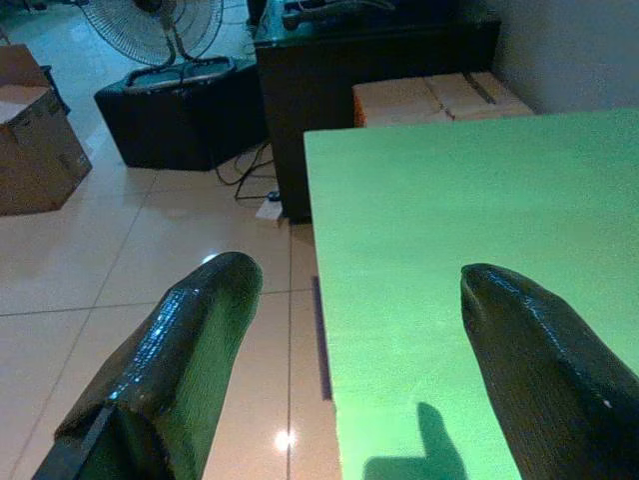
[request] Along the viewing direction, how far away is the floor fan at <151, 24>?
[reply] It's about 46.6 in away.
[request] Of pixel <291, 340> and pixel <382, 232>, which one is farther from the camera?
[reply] Pixel <291, 340> is the more distant one.
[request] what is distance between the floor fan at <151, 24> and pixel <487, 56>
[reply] About 37.3 in, straight-line.
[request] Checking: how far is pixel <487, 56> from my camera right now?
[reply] About 34.8 in from the camera.
